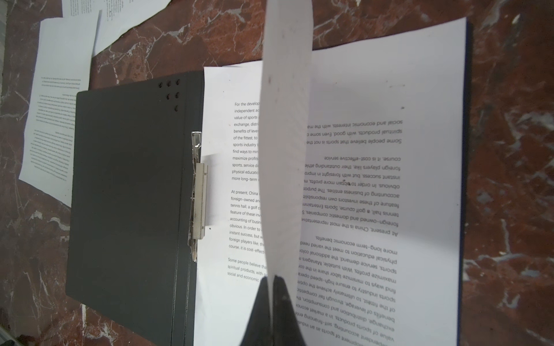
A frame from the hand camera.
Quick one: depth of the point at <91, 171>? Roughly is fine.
298 mm
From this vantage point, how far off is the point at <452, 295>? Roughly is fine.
131 mm
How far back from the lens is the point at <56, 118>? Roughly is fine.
349 mm
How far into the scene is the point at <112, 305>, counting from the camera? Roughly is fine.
270 mm
